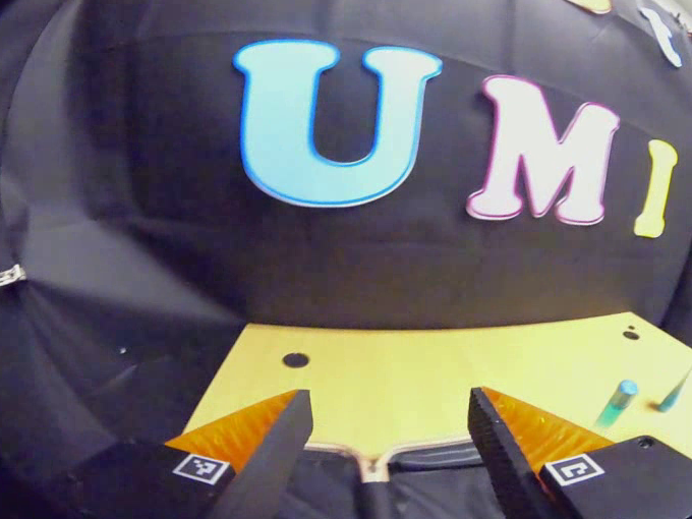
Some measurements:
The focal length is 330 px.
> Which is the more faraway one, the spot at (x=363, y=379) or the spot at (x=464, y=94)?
The spot at (x=363, y=379)
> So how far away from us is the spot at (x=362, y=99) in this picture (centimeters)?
Around 46.8 cm
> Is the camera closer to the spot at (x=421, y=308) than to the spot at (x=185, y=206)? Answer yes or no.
No
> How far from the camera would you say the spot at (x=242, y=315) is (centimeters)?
Around 67.4 cm
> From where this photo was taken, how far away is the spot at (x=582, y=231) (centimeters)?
Around 58.8 cm
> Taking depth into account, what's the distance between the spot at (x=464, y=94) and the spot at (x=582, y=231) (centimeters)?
Around 42.8 cm
